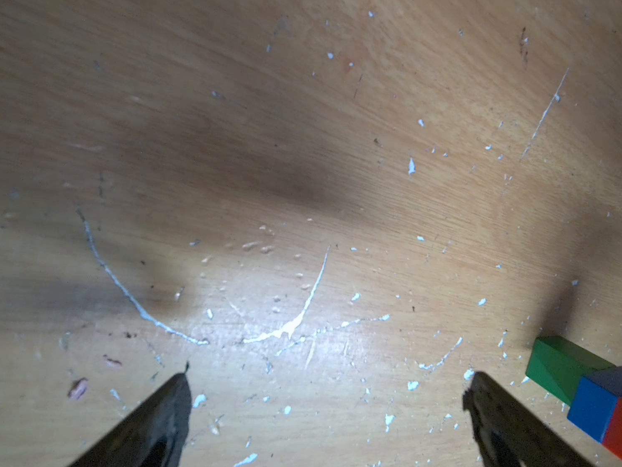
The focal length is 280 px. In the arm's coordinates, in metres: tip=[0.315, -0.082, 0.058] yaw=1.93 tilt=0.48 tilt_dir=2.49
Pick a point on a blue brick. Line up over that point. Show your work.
Blue brick: at (603, 401)
Where the gripper would land: (282, 314)
Gap right in the picture ≈ 0.187 m
Gap up in the picture ≈ -0.067 m
Picture right, in the arm's axes = (cos(yaw), sin(yaw)) = (cos(1.93), sin(1.93)) = (-0.352, 0.936)
Picture up, in the arm's axes = (-sin(yaw), cos(yaw)) = (-0.936, -0.352)
Move = gap right × picture right + gap up × picture up = 0.187 × (-0.352, 0.936) + (-0.067) × (-0.936, -0.352) = (-0.003, 0.199) m
Goal = tip + move = (0.315, -0.082) + (-0.003, 0.199) = (0.312, 0.117) m
Distance to move = √((-0.003)² + 0.199²) = 0.199 m
Already lined up (within 0.02 m)? 0.199 ≥ 0.02, so no
